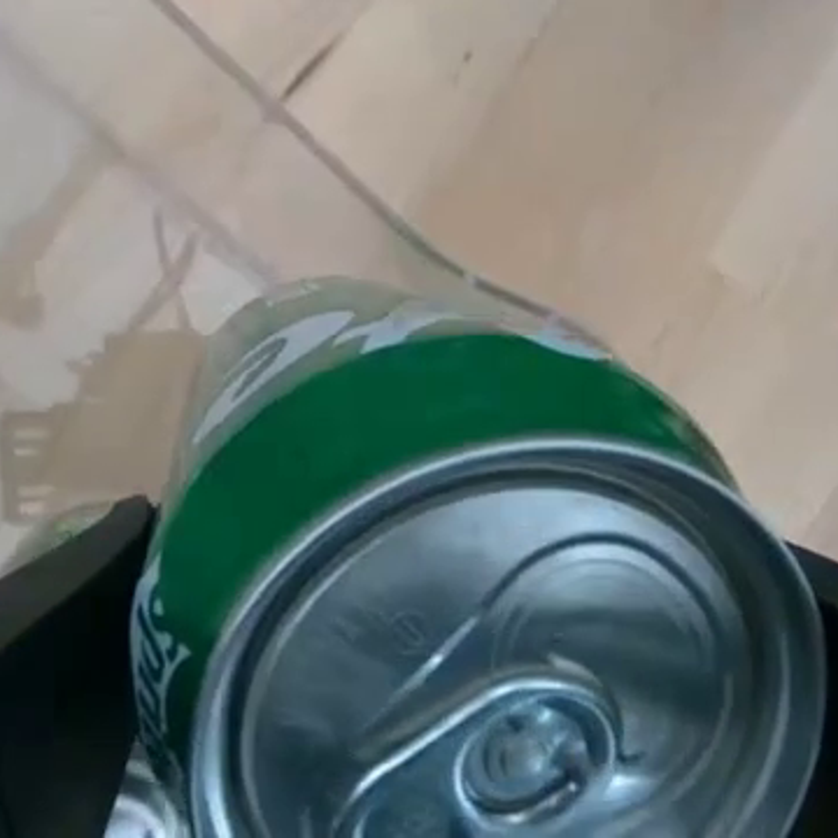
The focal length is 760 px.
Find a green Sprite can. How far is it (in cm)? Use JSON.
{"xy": [478, 638], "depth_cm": 6.8}
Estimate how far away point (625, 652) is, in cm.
7.0
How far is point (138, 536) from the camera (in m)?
0.09
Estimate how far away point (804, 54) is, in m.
0.26
